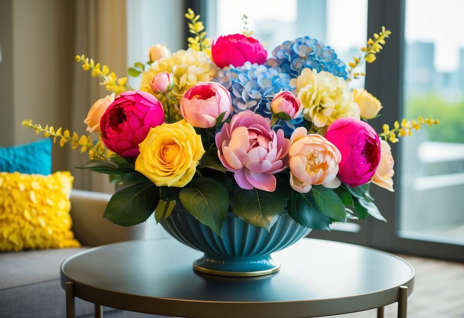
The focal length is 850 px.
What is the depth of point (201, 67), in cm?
141.8
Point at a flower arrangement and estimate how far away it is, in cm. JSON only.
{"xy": [240, 134], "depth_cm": 126.7}
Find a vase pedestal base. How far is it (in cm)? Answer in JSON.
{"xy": [237, 265], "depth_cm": 143.2}
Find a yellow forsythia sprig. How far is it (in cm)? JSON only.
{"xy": [74, 140], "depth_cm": 142.3}
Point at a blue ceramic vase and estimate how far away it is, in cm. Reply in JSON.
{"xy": [234, 244], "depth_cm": 139.2}
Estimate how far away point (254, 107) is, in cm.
133.7
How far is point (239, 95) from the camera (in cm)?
133.5
